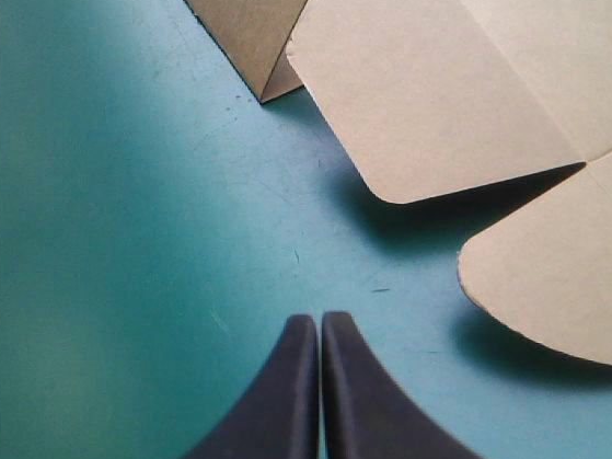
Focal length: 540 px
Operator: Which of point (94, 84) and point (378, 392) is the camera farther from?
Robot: I think point (94, 84).
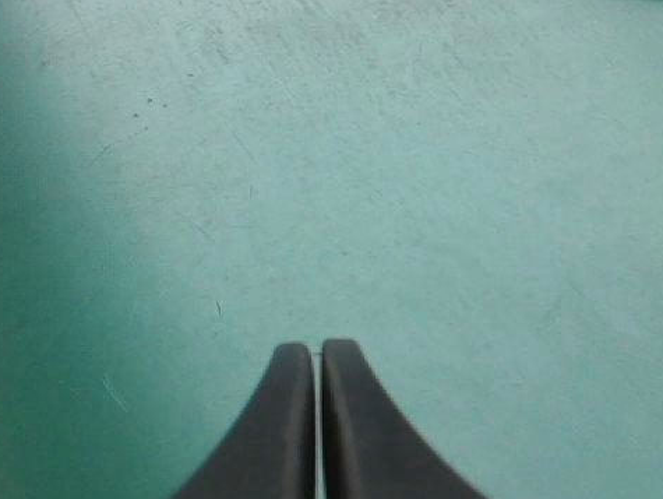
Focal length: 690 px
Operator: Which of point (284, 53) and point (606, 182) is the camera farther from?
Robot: I think point (284, 53).
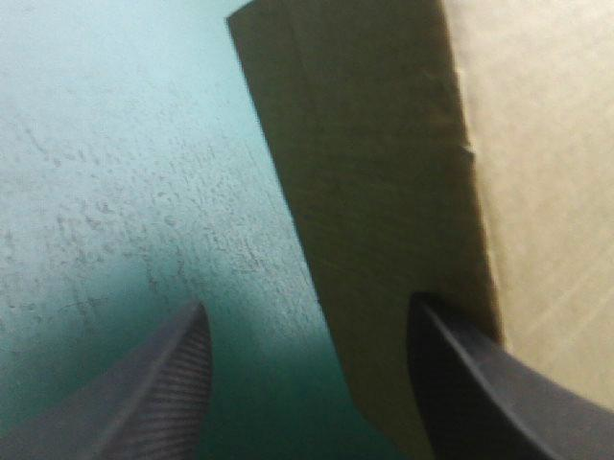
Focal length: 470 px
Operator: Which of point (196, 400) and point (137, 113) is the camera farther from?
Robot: I think point (137, 113).
